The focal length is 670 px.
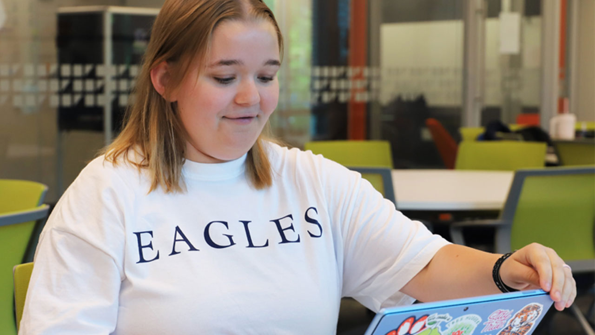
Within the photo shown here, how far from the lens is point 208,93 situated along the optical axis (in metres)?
1.21

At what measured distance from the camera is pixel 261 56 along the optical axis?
1227 mm

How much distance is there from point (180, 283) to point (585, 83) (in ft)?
29.0

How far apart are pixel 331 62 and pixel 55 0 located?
9.08ft

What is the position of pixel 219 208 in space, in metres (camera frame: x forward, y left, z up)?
(1.26, 0.15, -0.08)

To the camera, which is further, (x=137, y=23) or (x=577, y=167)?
(x=137, y=23)

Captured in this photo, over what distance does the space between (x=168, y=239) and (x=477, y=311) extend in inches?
22.1

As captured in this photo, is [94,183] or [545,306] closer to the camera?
[545,306]

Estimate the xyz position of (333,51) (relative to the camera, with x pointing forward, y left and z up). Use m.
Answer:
(6.82, -0.36, 1.18)

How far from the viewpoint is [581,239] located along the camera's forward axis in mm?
2742

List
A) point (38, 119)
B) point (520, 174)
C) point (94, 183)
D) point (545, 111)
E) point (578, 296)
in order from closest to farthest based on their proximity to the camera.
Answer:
point (94, 183)
point (520, 174)
point (578, 296)
point (38, 119)
point (545, 111)

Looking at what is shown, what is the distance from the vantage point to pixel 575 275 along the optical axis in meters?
2.82

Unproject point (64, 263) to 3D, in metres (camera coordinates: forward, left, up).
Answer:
(1.10, 0.38, -0.16)

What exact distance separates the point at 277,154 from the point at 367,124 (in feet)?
19.1

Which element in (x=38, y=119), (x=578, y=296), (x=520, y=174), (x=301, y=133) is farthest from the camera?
(x=301, y=133)

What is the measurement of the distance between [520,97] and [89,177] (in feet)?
24.6

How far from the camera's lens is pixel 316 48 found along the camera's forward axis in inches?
265

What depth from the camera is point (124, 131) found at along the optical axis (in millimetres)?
1343

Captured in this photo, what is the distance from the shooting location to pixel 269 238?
1260mm

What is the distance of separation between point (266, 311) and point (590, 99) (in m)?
8.69

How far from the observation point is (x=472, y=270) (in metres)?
1.21

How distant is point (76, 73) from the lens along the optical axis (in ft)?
17.7

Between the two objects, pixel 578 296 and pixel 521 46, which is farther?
pixel 521 46
